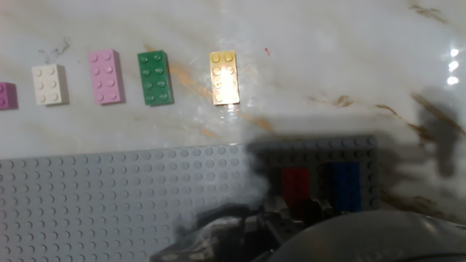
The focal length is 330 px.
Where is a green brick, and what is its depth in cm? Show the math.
Position in the image: (154, 71)
Opposite edges: (151, 51), (159, 104)
Apparent span = √((159 - 151)² + (104 - 51)²) = 54 px
True span ≈ 3.2 cm
Distance from the camera = focal length × true span / apparent span = 330 × 3.2 / 54 = 19.6 cm
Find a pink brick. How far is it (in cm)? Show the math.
Position in the image: (104, 59)
Opposite edges: (102, 51), (110, 102)
Apparent span = √((110 - 102)² + (102 - 51)²) = 52 px
True span ≈ 3.2 cm
Distance from the camera = focal length × true span / apparent span = 330 × 3.2 / 52 = 20.3 cm
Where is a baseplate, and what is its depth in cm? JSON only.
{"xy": [99, 207], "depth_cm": 21.4}
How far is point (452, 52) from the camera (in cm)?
21.1
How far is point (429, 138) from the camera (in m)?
0.214
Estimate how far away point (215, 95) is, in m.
0.205
